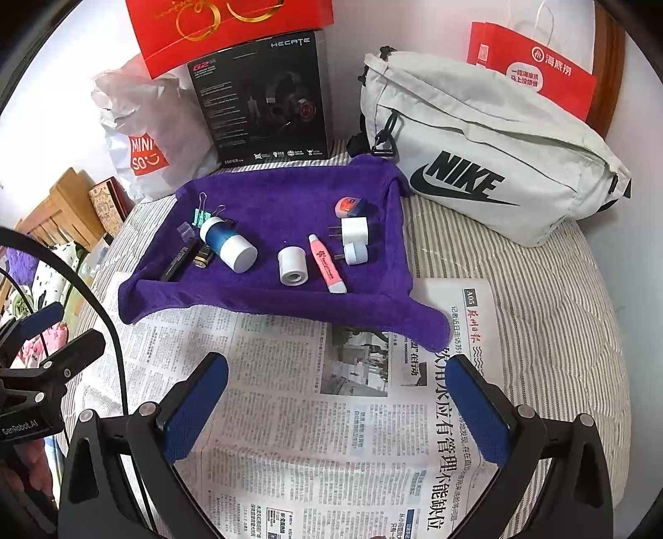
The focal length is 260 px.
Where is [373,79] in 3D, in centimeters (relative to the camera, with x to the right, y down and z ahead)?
(4.6, -25.6, 24.5)

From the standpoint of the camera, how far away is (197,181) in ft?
1.164

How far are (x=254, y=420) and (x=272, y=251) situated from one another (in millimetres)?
191

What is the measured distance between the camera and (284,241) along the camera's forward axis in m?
0.304

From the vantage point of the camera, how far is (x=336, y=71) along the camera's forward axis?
13.04 inches

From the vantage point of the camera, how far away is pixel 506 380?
0.643ft

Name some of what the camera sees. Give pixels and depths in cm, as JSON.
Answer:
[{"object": "black headset box", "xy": [265, 99], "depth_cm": 31.1}, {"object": "pink tube", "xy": [327, 264], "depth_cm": 26.6}, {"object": "white charger plug", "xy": [354, 230], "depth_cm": 27.2}, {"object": "white Miniso bag", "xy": [145, 132], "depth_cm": 25.6}, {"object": "battery", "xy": [203, 256], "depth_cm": 29.1}, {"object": "grey Nike bag", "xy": [476, 149], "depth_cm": 23.2}]

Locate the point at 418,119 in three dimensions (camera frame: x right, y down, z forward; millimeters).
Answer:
(99, -197, 253)

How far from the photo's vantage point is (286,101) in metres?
0.315

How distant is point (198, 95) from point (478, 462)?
599mm

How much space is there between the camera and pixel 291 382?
0.718ft

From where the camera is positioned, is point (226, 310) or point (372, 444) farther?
point (226, 310)

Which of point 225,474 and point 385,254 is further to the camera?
point 385,254

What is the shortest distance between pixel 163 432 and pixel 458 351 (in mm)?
234

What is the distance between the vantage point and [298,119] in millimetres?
344

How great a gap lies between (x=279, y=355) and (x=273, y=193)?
23.8cm

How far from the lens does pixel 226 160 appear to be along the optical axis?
0.414m

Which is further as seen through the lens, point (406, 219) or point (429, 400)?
point (406, 219)
